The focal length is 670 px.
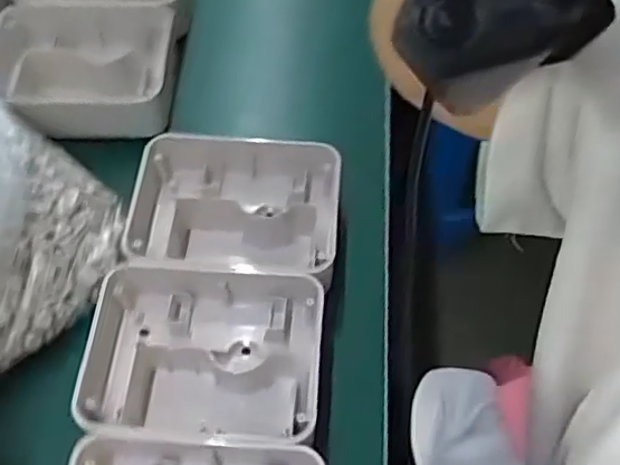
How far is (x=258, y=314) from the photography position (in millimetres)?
410

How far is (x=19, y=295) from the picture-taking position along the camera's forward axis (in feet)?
1.217

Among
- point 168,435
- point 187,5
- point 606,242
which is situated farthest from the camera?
point 187,5

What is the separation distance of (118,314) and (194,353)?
5.7 cm

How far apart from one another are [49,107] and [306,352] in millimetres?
241

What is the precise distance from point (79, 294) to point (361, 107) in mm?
316

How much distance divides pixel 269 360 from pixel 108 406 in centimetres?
9.7

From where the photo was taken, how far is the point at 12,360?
37.3cm

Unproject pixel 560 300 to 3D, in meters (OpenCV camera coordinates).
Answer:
(0.113, 0.031, 0.303)

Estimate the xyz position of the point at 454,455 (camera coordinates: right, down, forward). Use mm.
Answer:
(100, 155, 466)

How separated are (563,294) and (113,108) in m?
0.313

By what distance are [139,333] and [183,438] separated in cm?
8.8

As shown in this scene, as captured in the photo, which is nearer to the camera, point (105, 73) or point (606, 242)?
point (606, 242)

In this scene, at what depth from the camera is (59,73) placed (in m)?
0.484

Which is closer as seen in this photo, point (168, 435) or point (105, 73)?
point (168, 435)

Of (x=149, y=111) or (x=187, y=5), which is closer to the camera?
(x=149, y=111)

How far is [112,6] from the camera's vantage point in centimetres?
50.3

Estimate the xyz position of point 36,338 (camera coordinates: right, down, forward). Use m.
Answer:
(-0.156, 0.060, 0.381)

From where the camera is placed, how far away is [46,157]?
0.418 metres

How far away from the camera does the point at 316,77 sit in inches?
24.42

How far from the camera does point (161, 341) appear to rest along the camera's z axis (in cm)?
40.3

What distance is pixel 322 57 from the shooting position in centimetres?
61.9

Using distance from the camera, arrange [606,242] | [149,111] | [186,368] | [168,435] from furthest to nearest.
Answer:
1. [149,111]
2. [186,368]
3. [168,435]
4. [606,242]
